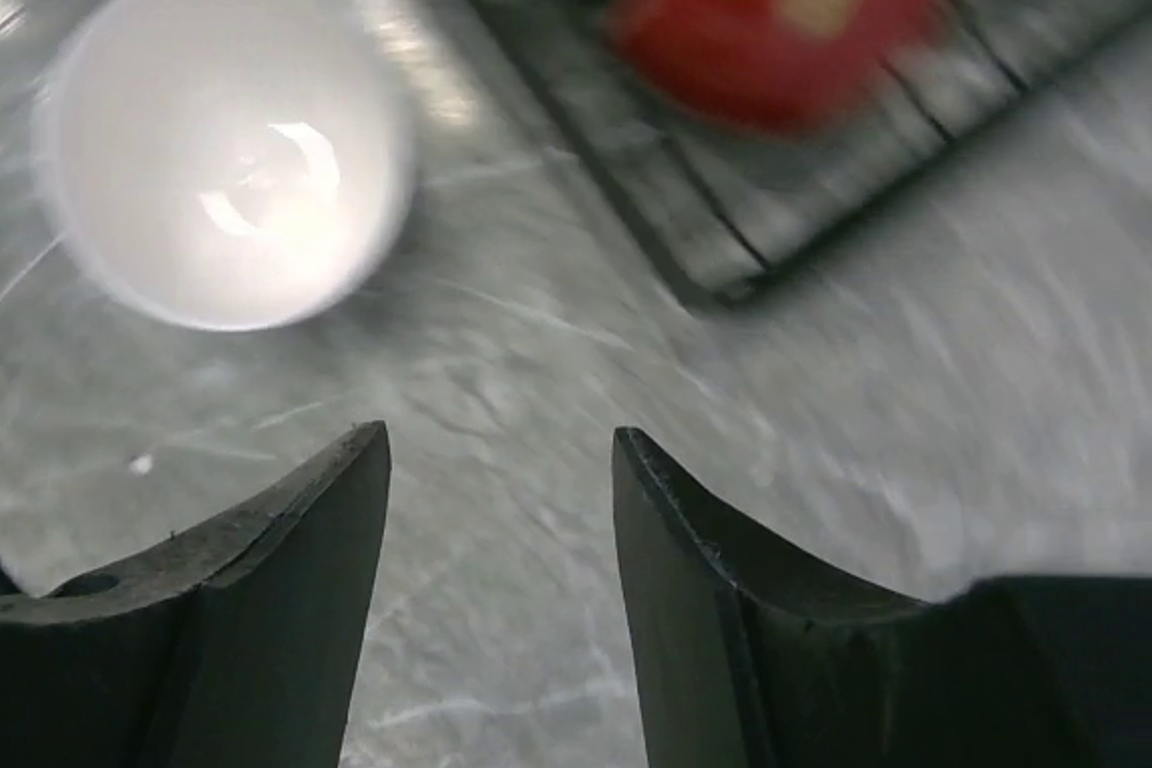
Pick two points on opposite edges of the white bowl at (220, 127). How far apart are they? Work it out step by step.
True size ≈ 12.3 cm
Opposite edges: (64, 239), (383, 62)
Size in the image = √((383 - 64)² + (239 - 62)²) = 365 px
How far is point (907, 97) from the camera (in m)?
0.34
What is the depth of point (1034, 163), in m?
0.34
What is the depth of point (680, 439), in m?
0.34
